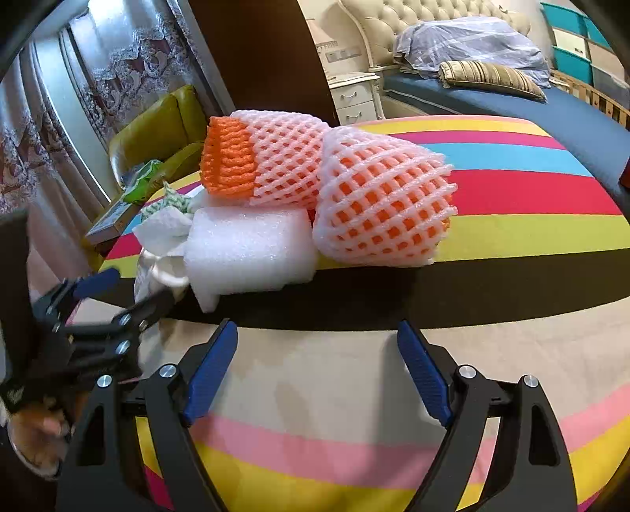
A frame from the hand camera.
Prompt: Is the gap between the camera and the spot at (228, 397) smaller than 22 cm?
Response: Yes

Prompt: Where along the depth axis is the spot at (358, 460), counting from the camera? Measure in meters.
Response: Roughly 0.084 m.

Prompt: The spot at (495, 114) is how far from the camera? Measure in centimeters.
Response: Estimated at 59.6 cm.

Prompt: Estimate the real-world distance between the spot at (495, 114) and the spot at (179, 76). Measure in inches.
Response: roughly 72.6 in

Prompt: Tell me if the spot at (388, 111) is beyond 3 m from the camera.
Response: No

